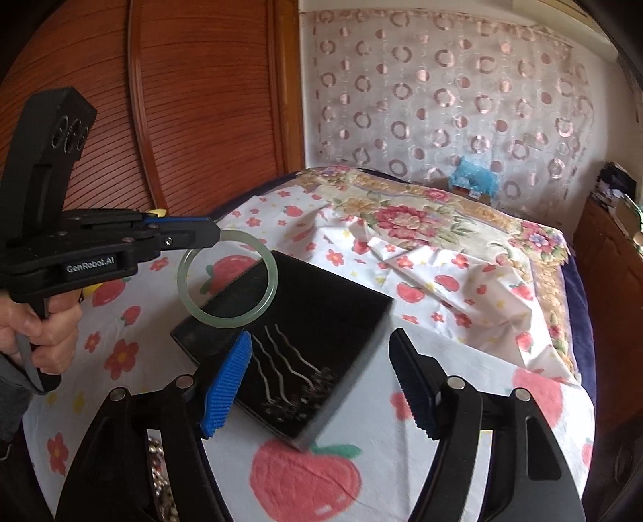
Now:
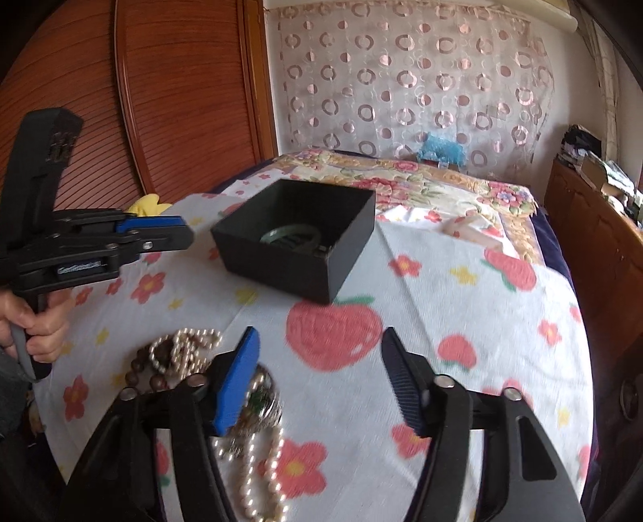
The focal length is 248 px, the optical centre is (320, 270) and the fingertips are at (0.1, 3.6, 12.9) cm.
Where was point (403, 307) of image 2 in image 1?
[391, 466]
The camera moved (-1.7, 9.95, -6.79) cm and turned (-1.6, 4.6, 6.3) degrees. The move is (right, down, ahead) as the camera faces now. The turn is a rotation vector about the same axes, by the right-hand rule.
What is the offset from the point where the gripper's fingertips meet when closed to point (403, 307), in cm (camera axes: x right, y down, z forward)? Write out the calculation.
Match in image 1: (391, 466)
Lens distortion: too large to triangulate
Estimated depth: about 20.8 cm
Right of the camera: about 7.3 cm
Down from the camera: about 3.3 cm
Offset = (right, down, depth) - fingertips = (7.3, 3.3, 20.8) - (0.1, 3.6, 12.9) = (7.2, -0.3, 7.9) cm
If I closed now, would that point be between the fingertips? no
